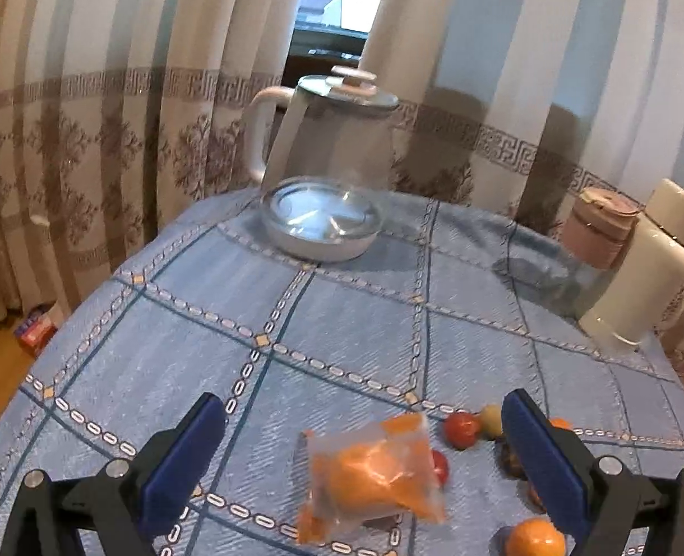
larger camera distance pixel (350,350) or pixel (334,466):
pixel (350,350)
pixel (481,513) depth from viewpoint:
183 mm
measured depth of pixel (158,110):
512 mm
